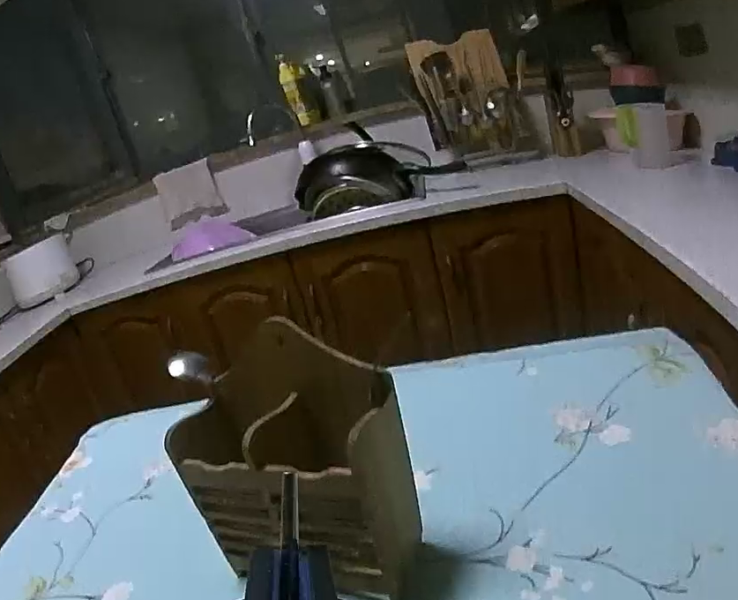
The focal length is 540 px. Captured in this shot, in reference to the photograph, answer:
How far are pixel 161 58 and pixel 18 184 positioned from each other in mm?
798

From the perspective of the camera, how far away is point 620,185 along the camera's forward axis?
101.1cm

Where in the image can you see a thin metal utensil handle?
(289, 513)

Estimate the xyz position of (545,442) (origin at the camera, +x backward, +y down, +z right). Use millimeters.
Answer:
(-422, 110, 149)

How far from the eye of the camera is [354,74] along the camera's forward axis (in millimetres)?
1727

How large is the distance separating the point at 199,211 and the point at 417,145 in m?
0.733

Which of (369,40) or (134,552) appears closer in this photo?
(134,552)

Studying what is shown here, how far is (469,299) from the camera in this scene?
125.4 cm

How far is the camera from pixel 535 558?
313 mm

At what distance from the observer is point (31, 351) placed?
3.961 feet

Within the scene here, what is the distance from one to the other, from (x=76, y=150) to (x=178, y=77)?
0.501 m

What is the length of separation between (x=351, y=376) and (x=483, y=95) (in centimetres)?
131.6

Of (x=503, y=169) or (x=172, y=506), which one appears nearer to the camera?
(x=172, y=506)

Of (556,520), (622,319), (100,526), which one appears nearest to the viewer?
(556,520)

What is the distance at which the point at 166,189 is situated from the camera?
172.0 centimetres

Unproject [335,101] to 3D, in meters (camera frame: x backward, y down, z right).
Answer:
(-1.640, -0.632, -0.085)

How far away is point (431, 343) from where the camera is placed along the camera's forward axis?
129.6 centimetres

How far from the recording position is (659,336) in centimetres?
53.0

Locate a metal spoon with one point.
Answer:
[188,369]
